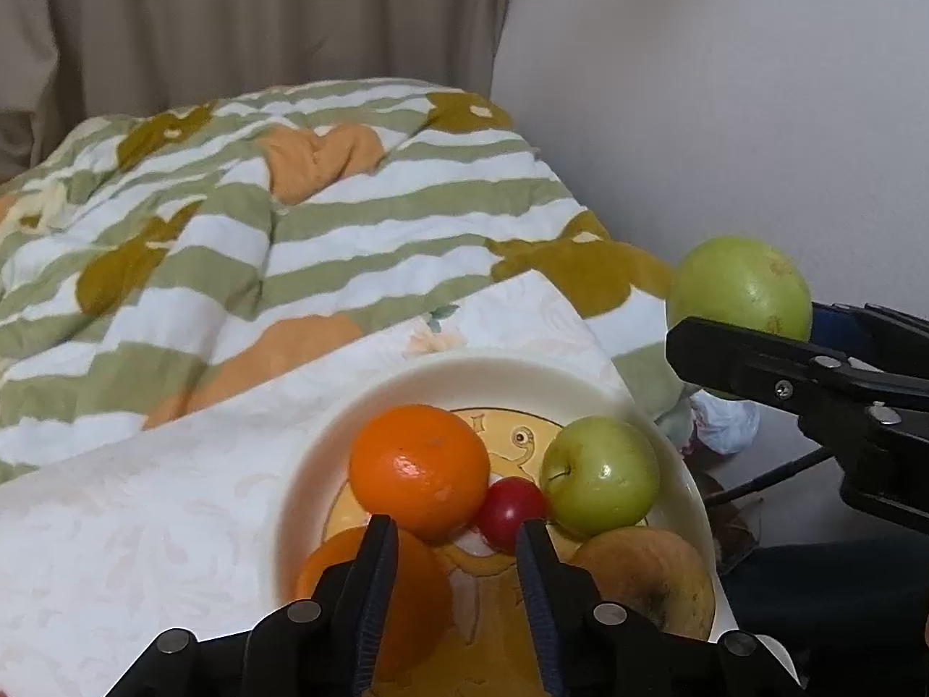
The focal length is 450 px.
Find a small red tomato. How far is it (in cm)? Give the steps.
Pixel: (510, 507)
Opposite edges: (484, 540), (533, 483)
Size in pixels = sqrt((533 - 484)^2 + (540 - 483)^2) = 75 px
Real size: about 3.2 cm
Distance from the camera = focal length * real size / size in pixels = 450 * 3.2 / 75 = 19.2 cm
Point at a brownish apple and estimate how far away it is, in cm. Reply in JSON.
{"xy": [650, 588], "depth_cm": 13.5}
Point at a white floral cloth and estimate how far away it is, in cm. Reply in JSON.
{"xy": [99, 522], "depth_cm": 17.4}
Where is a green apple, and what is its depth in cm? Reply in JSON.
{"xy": [601, 477], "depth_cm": 17.6}
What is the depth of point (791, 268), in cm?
10.2
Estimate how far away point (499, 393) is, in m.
0.228
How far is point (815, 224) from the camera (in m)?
0.428
